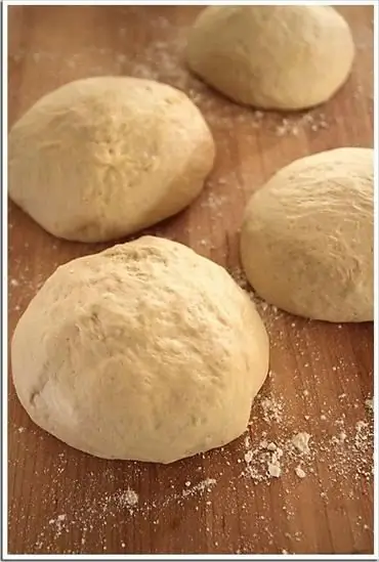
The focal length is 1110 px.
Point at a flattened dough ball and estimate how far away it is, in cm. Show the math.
Pixel: (140, 353)
Edges: (11, 353), (267, 353)
Apparent size = 267 - 11 = 256 px
Real size ~ 13.5 cm
Distance = focal length * real size / apparent size = 1110 * 13.5 / 256 = 58.5 cm
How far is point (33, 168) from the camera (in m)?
0.687
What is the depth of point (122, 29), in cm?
82.4
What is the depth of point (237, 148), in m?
0.744
